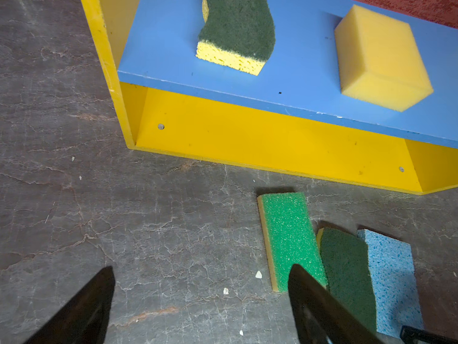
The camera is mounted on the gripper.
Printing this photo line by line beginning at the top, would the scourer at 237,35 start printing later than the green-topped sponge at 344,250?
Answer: No
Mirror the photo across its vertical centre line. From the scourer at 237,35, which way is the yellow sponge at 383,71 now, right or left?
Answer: Left
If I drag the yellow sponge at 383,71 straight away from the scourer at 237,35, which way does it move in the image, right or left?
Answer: Right
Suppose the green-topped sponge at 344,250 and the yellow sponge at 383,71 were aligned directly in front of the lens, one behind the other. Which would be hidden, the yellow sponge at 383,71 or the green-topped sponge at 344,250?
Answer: The green-topped sponge
